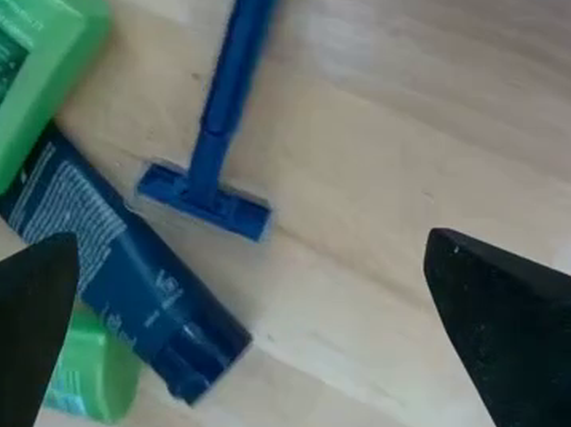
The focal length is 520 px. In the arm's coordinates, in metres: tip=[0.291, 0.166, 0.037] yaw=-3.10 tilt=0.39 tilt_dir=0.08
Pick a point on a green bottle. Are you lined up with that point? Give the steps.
Green bottle: at (34, 19)
Going straight down, the gripper lands at: (310, 182)
Error right in the picture ≈ -0.069 m
Error up in the picture ≈ 0.045 m
Picture right, in the arm's axes = (cos(yaw), sin(yaw)) = (cos(-3.10), sin(-3.10)) = (-0.999, -0.042)
Picture up, in the arm's axes = (-sin(yaw), cos(yaw)) = (0.042, -0.999)
Move = error right * picture right + error up * picture up = -0.069 * (-0.999, -0.042) + 0.045 * (0.042, -0.999) = (0.071, -0.042) m
New position = tip + move = (0.291, 0.166) + (0.071, -0.042) = (0.362, 0.124) m
Distance to move = sqrt(0.071^2 + (-0.042)^2) = 0.082 m
Lined up (within 0.02 m)? 0.082 >= 0.02, so no
